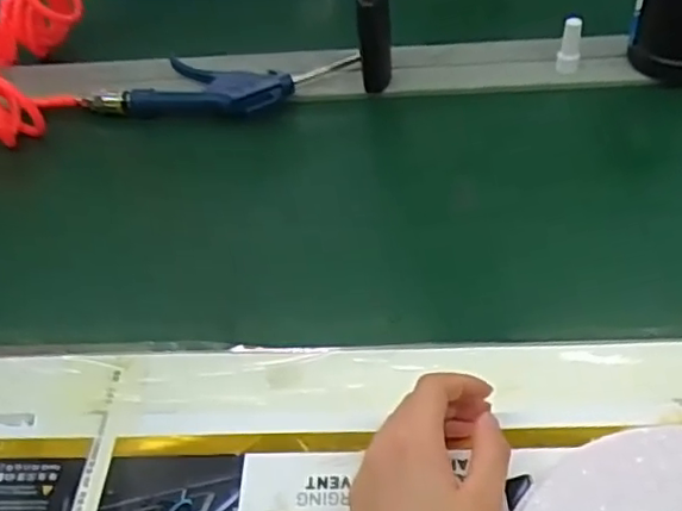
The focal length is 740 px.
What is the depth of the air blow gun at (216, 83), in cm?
70.4
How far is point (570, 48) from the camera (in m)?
0.68
